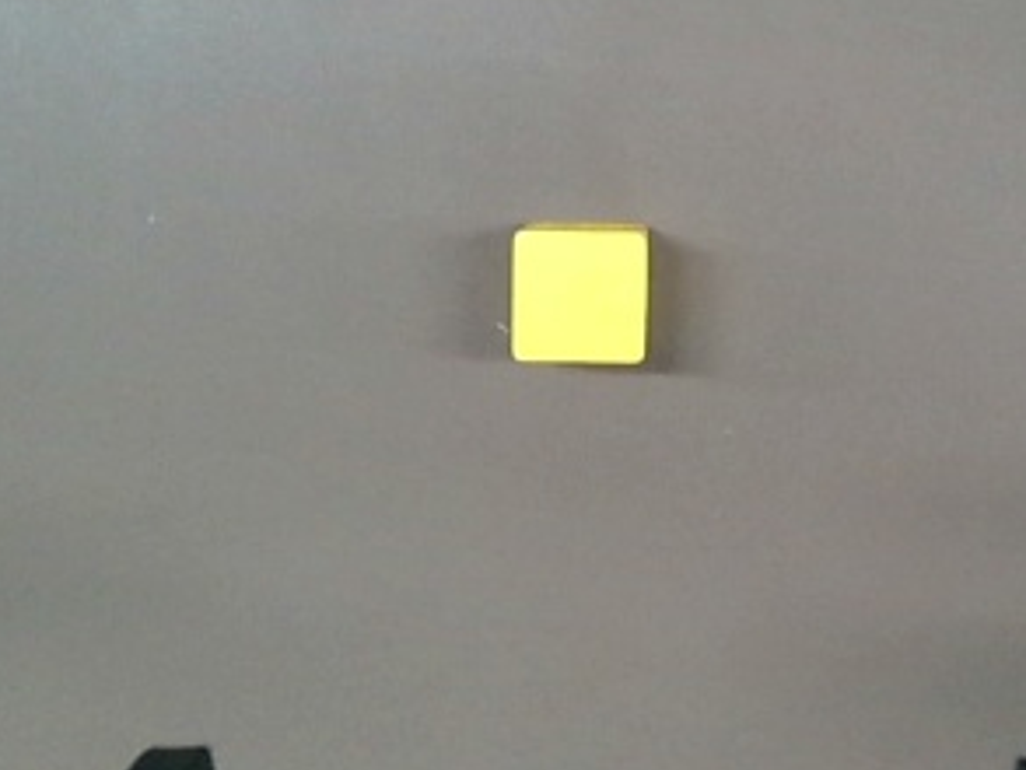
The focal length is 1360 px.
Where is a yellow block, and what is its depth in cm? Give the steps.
Location: (579, 274)
Edge pixels: (579, 225), (579, 362)
Size in pixels = 362 − 225 = 137 px
Actual size ≈ 5.0 cm
Depth = focal length × actual size / size in pixels = 1360 × 5.0 / 137 = 49.6 cm
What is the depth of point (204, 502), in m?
0.562
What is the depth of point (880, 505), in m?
0.562
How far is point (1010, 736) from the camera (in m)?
0.572
